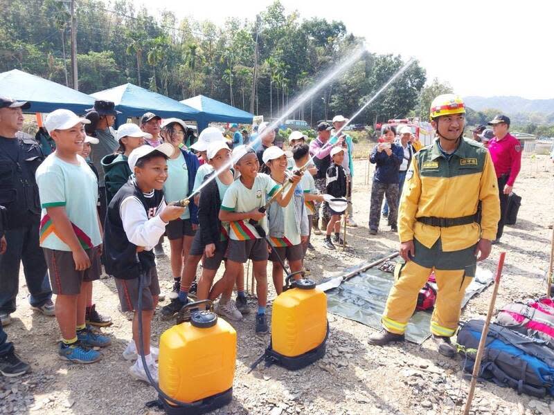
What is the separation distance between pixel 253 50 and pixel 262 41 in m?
2.20

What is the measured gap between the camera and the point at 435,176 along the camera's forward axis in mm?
3254

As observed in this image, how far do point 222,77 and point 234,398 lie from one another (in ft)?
187

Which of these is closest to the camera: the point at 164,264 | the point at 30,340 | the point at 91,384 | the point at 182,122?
the point at 91,384

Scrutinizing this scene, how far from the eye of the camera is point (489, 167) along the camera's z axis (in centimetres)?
320

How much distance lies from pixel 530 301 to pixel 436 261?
1.66m

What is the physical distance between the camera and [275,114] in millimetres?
57719

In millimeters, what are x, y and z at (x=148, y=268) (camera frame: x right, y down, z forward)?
(-986, 471, 2807)

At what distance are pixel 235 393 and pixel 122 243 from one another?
147cm

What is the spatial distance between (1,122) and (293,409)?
354cm

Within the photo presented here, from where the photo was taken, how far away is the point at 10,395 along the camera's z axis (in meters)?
2.80

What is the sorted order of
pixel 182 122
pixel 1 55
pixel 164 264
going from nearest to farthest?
pixel 182 122
pixel 164 264
pixel 1 55

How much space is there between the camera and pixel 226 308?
4.08m

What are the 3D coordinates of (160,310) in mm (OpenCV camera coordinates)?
(-1369, 1207, 4289)

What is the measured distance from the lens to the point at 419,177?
3.38 metres

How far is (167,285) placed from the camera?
503 centimetres

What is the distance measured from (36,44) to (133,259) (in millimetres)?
76063

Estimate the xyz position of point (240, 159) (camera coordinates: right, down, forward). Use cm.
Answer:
(-35, -46, 350)

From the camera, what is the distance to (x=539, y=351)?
10.2 ft

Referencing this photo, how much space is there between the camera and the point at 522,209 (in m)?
10.7

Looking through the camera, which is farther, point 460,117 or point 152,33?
point 152,33

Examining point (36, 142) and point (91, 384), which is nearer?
point (91, 384)

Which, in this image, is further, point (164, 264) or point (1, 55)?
point (1, 55)
